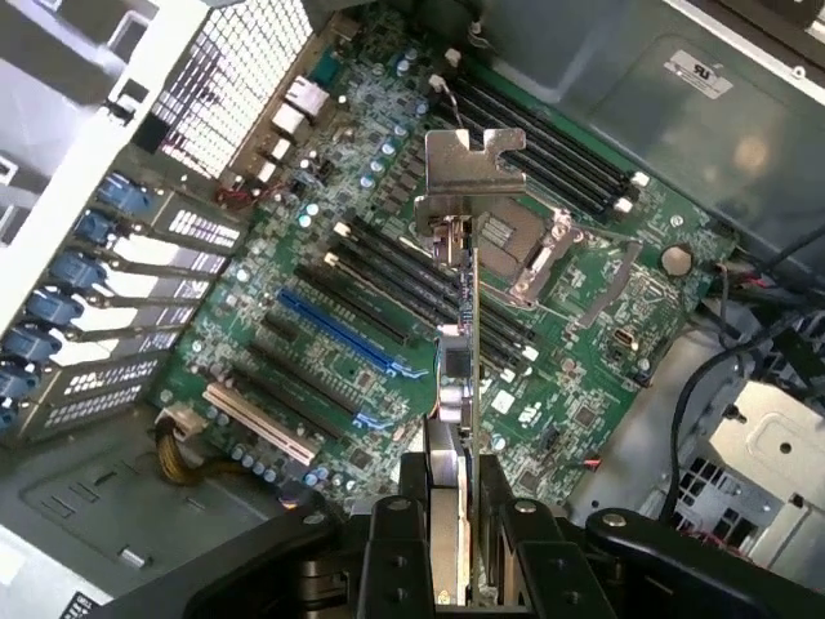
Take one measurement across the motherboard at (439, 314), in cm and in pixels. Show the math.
Real size ≈ 28.9 cm
Edge pixels: (262, 196), (613, 430)
Size in the image = √((613 - 262)² + (430 - 196)²) = 422 px
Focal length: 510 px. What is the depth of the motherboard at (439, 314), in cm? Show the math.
Distance = focal length × real size / size in the image = 510 × 28.9 / 422 = 34.9 cm
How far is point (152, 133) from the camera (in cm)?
21.3
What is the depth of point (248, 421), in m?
0.340
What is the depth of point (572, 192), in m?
0.341
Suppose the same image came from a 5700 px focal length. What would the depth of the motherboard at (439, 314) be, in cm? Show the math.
Distance = focal length × real size / size in the image = 5700 × 28.9 / 422 = 390.4 cm
